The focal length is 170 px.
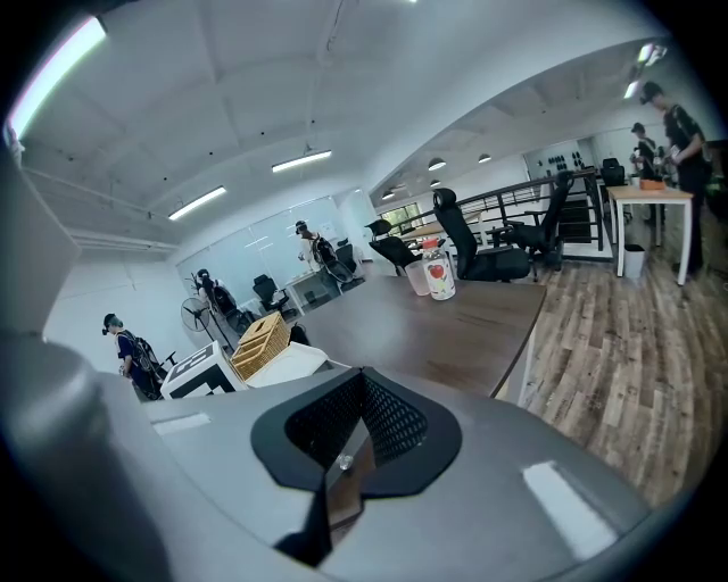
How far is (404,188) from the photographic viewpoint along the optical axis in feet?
15.04

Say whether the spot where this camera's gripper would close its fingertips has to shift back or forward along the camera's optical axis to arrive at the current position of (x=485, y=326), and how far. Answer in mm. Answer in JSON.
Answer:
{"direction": "forward", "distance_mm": 183}

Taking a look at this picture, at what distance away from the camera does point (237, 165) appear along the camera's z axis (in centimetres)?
257.2

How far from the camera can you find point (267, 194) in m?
3.42

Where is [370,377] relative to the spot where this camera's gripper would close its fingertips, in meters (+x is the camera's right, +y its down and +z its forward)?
(0.010, 0.000, -0.015)

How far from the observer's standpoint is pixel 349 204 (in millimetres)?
4399

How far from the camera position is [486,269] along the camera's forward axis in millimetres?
1059

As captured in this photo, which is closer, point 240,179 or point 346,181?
point 240,179

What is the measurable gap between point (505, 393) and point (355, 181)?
4.88m

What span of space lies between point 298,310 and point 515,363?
369.9 centimetres

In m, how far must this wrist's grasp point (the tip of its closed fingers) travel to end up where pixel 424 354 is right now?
0.24

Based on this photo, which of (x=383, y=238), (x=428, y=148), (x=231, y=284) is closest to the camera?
(x=383, y=238)

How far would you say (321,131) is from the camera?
275.9 centimetres

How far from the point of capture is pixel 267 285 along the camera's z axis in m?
3.50

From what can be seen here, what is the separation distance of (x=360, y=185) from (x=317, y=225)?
5.142 ft

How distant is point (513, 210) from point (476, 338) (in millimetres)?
2675

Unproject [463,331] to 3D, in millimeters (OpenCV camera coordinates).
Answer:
(195, 89, 307)

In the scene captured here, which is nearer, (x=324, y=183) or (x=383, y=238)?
(x=383, y=238)

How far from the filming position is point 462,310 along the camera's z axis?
0.37 metres

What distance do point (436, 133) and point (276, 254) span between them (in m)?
3.79

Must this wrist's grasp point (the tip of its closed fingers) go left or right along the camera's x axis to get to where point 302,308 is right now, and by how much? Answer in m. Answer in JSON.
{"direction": "left", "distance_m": 1.305}

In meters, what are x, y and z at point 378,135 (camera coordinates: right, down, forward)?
(0.272, -3.043, 2.806)

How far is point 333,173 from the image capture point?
384.4 centimetres

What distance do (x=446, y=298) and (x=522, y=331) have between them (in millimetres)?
221

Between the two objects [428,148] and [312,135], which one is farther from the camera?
[312,135]

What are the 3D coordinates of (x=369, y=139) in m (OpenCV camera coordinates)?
(0.095, -3.198, 3.055)

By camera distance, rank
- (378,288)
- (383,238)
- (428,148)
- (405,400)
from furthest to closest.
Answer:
(428,148), (383,238), (378,288), (405,400)
